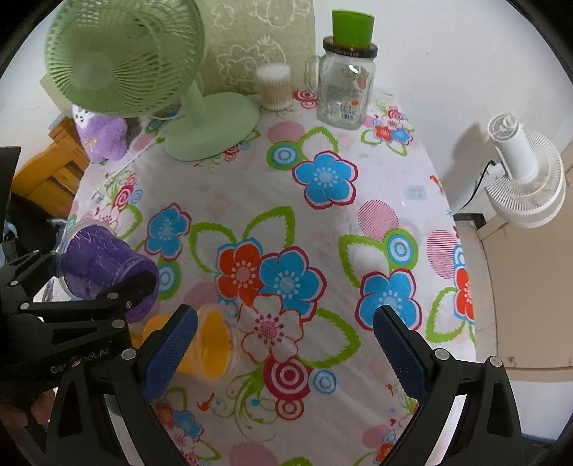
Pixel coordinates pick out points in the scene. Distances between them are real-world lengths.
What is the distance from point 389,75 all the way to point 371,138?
202mm

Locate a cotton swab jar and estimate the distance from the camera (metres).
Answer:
(274,86), 0.287 metres

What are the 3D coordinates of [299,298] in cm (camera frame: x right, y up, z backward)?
(1.5, -5.6, -22.6)

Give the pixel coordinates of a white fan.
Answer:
(526, 179)

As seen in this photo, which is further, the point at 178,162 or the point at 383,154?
the point at 178,162

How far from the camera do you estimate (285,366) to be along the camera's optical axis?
0.20 m

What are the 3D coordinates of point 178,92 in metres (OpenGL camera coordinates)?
(-0.123, 0.178, -0.189)

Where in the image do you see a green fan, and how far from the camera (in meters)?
[143,82], 0.140 meters

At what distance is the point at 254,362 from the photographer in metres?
0.21

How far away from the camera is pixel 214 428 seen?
0.584 ft

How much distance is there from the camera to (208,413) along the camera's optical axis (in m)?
0.19

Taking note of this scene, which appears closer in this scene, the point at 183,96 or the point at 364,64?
the point at 364,64

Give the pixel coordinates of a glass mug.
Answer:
(344,90)

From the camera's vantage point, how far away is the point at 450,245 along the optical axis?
0.755 ft

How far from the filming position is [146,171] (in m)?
0.32

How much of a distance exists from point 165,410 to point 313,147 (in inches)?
16.19

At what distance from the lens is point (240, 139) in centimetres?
31.2

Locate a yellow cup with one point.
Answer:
[208, 344]

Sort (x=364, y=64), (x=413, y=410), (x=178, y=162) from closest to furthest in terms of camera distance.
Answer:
(x=413, y=410) < (x=364, y=64) < (x=178, y=162)

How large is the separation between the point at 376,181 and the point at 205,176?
0.24 m

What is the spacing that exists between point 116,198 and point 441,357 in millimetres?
454

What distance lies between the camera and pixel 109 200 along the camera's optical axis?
0.30 metres
